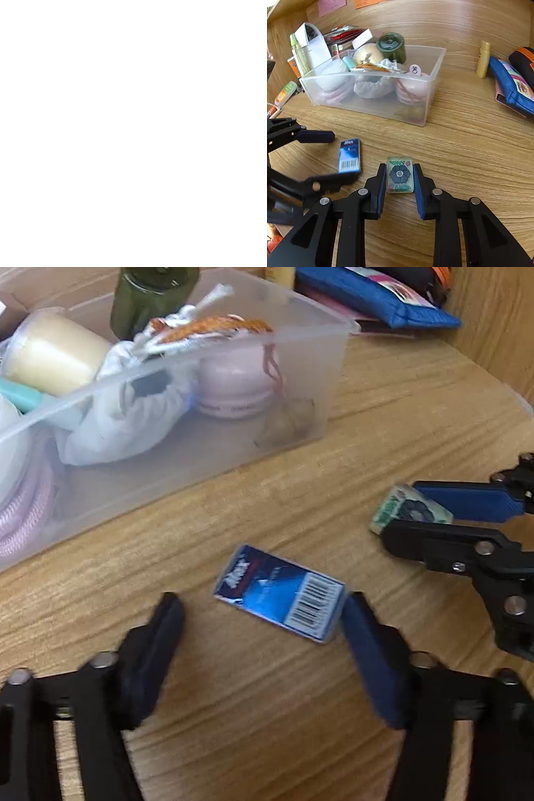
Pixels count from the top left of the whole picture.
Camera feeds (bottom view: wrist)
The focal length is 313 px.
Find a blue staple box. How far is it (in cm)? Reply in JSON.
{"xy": [282, 592], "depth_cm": 12.4}
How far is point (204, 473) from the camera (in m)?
0.156
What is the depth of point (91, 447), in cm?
10.6
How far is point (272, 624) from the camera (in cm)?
12.0
